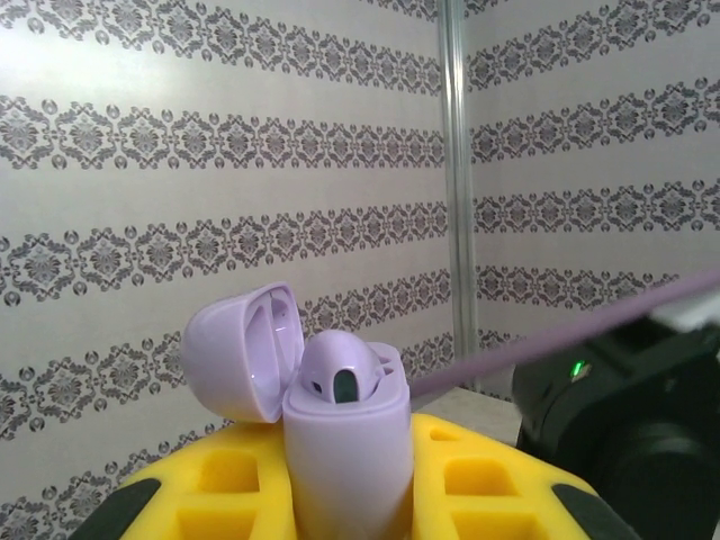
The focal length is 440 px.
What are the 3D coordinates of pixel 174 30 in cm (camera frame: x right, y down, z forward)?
(-21.5, -29.4, 53.1)

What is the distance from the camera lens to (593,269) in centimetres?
72.7

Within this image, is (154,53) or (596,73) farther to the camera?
(596,73)

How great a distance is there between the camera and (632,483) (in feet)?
0.431

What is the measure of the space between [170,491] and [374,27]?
0.815 m

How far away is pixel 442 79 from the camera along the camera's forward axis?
0.855m

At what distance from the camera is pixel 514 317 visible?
2.789ft

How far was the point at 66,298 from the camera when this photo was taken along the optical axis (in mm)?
472

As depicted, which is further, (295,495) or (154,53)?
(154,53)

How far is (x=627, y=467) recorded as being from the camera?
0.132 m

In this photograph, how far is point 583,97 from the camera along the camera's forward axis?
0.695m

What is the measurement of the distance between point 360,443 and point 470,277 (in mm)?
873

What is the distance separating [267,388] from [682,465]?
13.0 cm

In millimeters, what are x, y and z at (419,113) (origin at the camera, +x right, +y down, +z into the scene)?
(124, -299, 823)

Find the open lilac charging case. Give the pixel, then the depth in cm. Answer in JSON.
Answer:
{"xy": [343, 444], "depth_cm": 6.2}

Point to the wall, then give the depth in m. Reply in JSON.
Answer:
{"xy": [170, 169], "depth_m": 0.537}

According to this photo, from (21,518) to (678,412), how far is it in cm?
58.5

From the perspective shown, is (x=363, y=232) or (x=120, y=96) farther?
(x=363, y=232)

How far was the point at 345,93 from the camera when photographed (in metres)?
0.709
